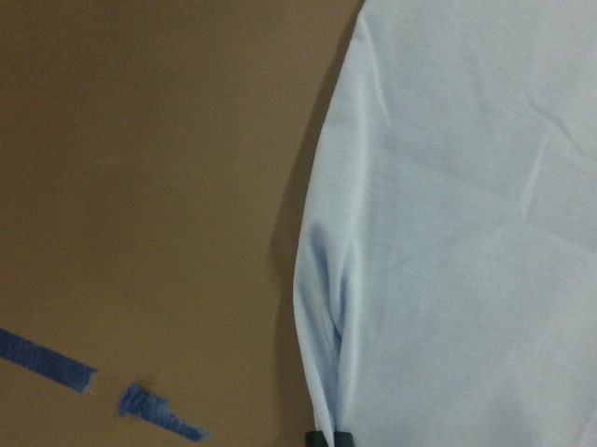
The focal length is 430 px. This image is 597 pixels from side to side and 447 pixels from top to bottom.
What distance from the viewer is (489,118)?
0.525ft

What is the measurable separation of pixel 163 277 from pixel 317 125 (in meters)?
0.080

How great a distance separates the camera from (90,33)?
0.161 meters

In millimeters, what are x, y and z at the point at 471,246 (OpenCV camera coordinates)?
(64, 8, 161)

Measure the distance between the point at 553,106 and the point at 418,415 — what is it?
126mm

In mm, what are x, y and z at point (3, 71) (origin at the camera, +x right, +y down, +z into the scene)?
(-111, -58, 161)

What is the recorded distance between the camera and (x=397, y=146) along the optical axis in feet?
0.526

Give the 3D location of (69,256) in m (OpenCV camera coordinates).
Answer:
(-0.086, 0.011, 0.162)

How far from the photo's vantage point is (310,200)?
0.526 ft

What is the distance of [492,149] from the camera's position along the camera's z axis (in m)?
0.160

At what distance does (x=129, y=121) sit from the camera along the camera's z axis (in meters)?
0.161

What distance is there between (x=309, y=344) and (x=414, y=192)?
0.068 metres

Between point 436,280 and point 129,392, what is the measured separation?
12.2cm

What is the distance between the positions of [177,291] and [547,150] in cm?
14.7

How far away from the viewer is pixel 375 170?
0.526 feet

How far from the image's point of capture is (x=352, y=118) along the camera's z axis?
160mm

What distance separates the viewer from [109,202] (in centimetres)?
16.1

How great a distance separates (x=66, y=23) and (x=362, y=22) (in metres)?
0.110
